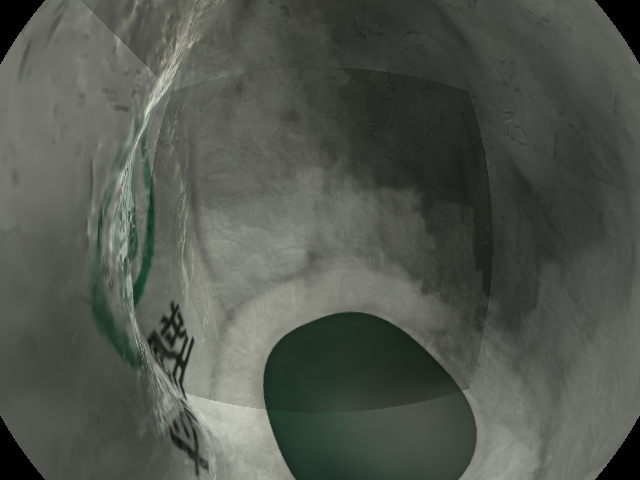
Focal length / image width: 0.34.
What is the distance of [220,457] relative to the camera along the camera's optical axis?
0.11 m

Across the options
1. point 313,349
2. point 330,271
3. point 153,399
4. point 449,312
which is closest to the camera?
point 153,399

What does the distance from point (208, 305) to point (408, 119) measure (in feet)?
1.10

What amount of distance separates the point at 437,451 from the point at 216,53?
0.51 m

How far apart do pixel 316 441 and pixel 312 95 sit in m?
0.43

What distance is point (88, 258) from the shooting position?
0.126 ft

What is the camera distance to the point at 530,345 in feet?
0.49

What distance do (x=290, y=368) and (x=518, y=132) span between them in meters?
0.39

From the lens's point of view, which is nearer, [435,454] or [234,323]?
[435,454]

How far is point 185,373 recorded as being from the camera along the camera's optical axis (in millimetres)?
165

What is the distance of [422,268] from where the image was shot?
1.085ft

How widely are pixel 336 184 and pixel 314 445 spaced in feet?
1.25

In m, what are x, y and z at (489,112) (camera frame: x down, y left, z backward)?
(-0.103, -0.136, -0.118)

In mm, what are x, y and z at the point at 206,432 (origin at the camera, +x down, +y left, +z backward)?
(160, 94, -115)

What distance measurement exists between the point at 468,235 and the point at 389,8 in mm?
258

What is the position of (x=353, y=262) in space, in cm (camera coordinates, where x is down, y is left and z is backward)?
(4.3, -6.4, -41.8)

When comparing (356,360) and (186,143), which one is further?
(356,360)

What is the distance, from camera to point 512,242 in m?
0.16

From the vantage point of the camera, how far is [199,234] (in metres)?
0.26

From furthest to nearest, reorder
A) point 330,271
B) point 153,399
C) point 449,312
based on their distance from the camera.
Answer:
point 330,271 > point 449,312 > point 153,399

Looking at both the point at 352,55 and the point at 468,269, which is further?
the point at 468,269

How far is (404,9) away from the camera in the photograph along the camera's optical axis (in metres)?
0.10

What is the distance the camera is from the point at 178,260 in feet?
0.61
